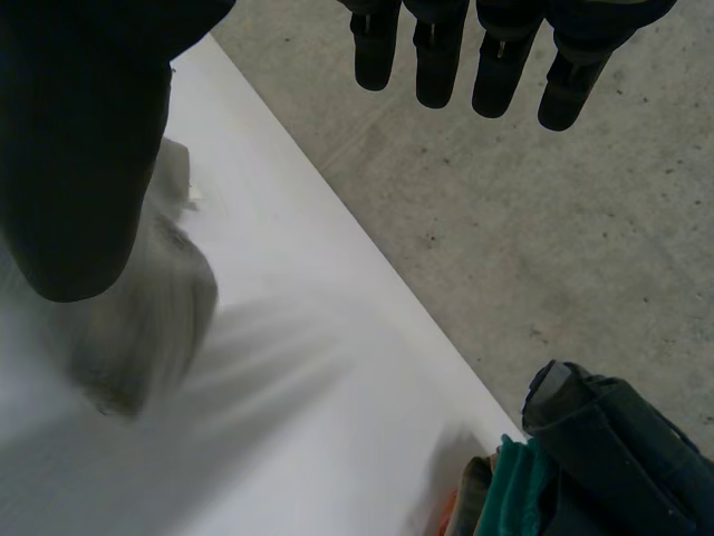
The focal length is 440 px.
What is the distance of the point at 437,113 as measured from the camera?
0.661 m

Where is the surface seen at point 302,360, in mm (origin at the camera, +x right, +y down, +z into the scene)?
(-39, 73, 338)

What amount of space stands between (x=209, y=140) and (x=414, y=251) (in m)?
0.353

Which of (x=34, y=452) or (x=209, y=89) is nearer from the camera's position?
(x=34, y=452)

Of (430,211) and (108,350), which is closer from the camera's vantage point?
(108,350)

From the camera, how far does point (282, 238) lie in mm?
452

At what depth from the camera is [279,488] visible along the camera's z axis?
24.2cm

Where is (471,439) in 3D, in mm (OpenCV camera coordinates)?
(131, 194, 485)

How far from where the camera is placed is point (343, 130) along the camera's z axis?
0.722 meters

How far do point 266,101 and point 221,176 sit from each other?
1.284 ft

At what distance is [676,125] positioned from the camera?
0.551 metres

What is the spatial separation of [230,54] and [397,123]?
35.0 centimetres

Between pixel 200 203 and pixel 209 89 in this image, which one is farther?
pixel 209 89

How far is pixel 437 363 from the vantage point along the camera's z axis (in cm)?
56.7

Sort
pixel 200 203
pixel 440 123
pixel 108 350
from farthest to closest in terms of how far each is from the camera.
pixel 440 123
pixel 200 203
pixel 108 350

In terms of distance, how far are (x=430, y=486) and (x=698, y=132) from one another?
53.9cm

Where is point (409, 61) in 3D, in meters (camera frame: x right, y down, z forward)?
(0.087, -0.311, 0.673)

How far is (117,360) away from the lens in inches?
8.65

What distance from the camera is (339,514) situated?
0.862 feet

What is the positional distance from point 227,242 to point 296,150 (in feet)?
1.310

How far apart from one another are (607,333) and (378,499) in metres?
0.452

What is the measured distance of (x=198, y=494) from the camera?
0.675 feet

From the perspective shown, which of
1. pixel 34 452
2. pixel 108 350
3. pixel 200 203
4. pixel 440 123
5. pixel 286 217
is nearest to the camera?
pixel 34 452
